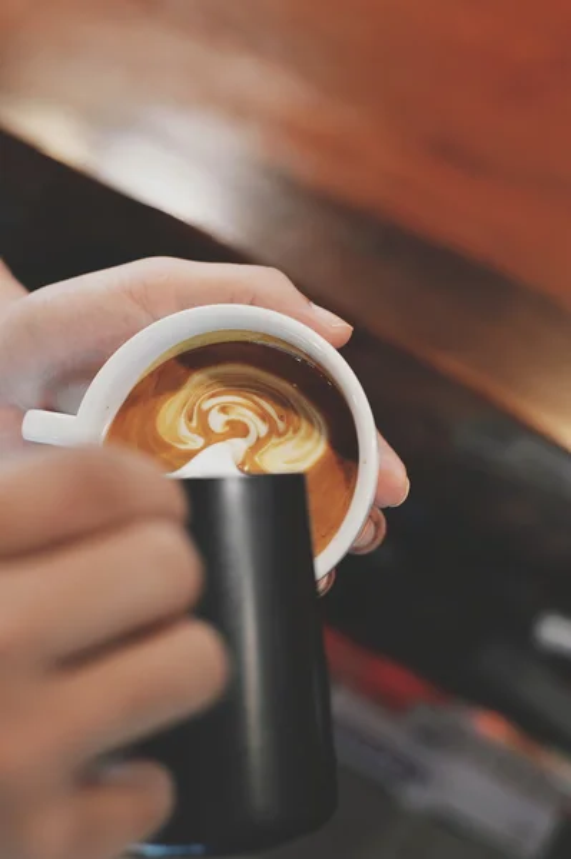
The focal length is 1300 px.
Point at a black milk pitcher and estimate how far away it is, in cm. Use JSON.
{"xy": [269, 680], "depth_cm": 34.6}
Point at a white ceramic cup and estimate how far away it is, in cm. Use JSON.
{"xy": [199, 325], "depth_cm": 46.9}
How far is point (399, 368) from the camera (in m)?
0.519
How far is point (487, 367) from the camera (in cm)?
51.3
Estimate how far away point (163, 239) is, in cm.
53.8
